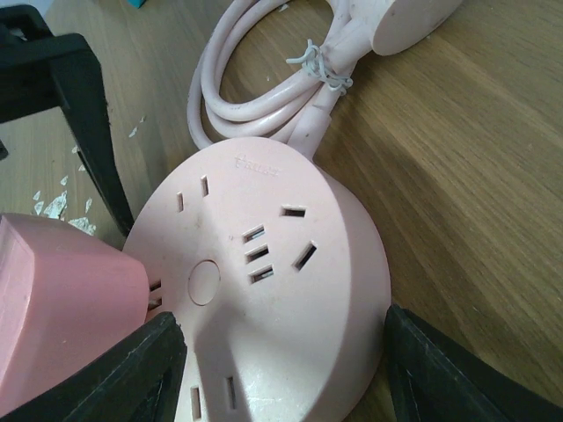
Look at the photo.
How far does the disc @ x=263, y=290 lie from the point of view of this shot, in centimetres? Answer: 9.1
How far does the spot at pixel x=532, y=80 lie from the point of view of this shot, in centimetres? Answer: 9.8
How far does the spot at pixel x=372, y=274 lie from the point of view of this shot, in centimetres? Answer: 9.1
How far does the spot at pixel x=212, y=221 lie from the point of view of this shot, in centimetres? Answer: 11.1
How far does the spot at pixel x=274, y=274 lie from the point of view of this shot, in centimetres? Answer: 9.0
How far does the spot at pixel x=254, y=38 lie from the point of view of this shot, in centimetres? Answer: 18.2
